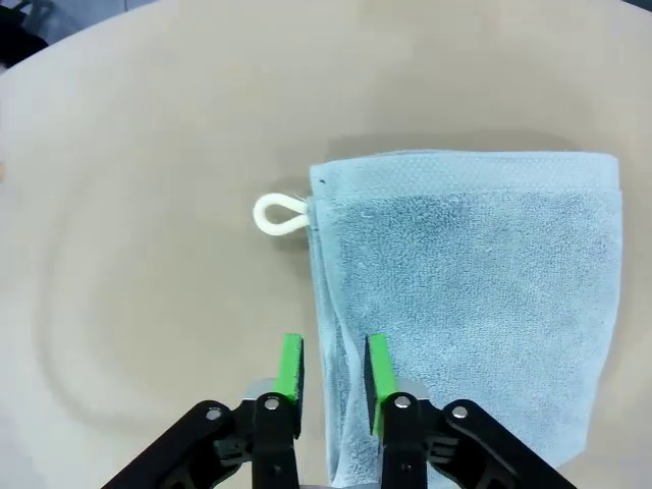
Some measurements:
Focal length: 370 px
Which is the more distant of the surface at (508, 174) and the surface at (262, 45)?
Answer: surface at (262, 45)
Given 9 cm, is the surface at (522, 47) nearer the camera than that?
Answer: no
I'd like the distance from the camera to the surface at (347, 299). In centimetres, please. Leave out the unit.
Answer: 16.4
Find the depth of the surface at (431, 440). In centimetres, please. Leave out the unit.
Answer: 9.0
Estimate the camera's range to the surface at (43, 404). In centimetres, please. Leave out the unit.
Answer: 26.6
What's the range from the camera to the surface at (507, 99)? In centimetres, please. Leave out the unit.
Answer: 17.0
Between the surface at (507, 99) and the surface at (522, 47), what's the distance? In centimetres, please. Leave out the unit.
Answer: 3.5
